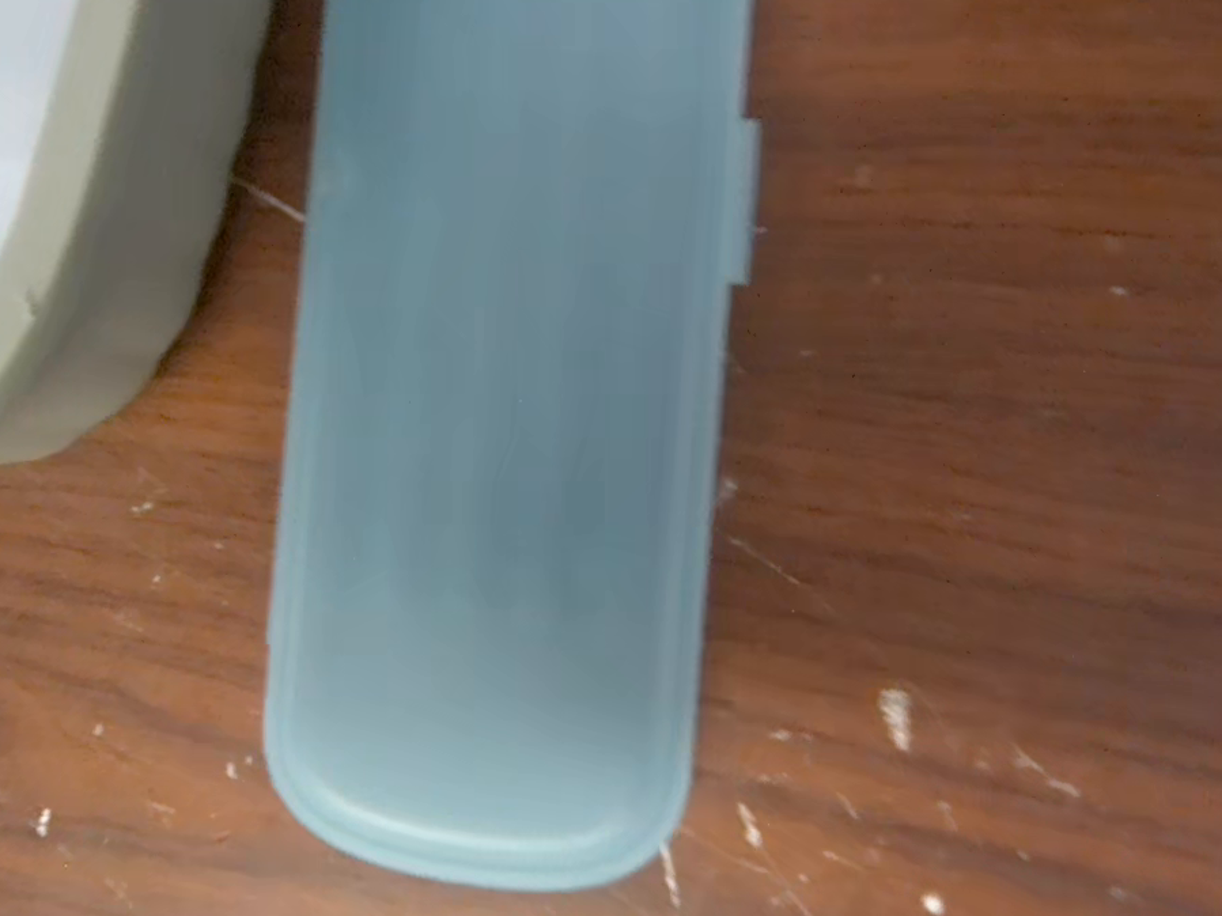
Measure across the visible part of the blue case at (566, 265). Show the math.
Real span ≈ 7.4 cm
Edge pixels: (306, 241), (740, 281)
Span in the image = √((740 − 306)² + (281 − 241)²) = 436 px
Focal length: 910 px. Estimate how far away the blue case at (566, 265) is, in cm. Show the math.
Distance = focal length × real span ÷ span in the image = 910 × 7.4 ÷ 436 = 15.4 cm
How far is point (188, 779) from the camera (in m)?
0.179
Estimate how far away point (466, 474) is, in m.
0.151
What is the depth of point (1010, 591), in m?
0.155
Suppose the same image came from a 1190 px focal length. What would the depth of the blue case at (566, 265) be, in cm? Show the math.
Distance = focal length × real span ÷ span in the image = 1190 × 7.4 ÷ 436 = 20.2 cm
